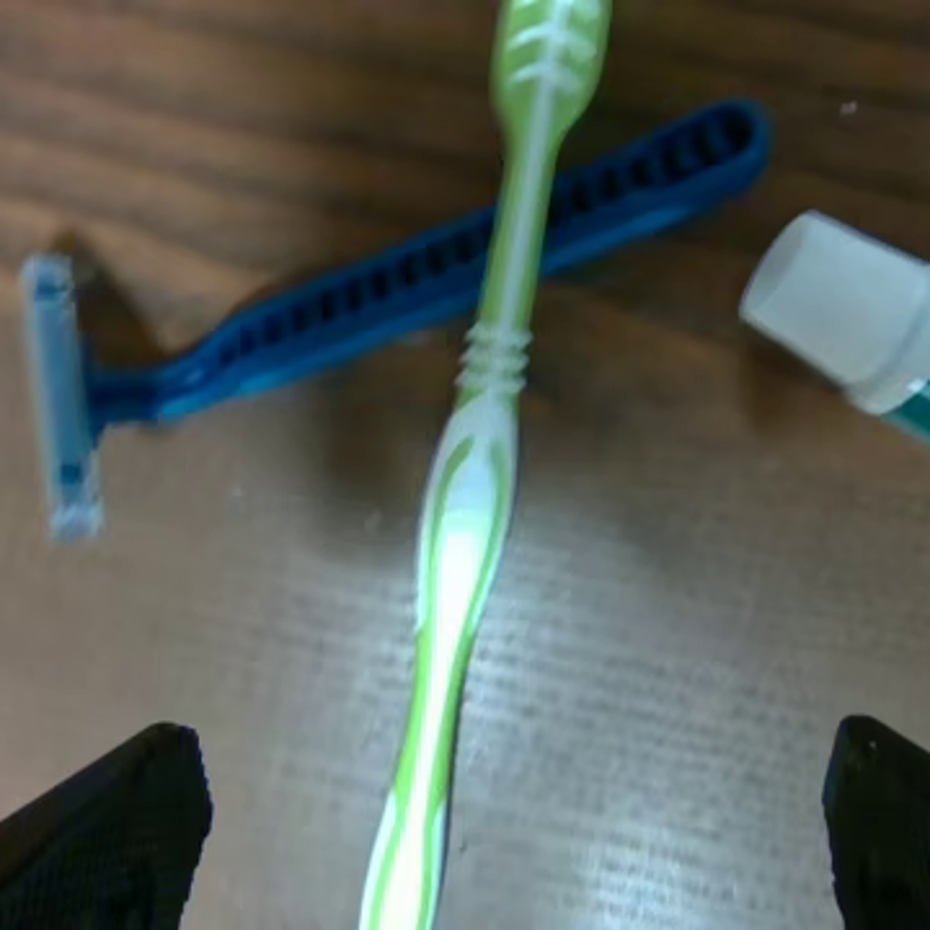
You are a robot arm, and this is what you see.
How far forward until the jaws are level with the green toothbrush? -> 5 centimeters
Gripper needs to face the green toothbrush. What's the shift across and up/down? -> right by 1 centimeter, up by 7 centimeters
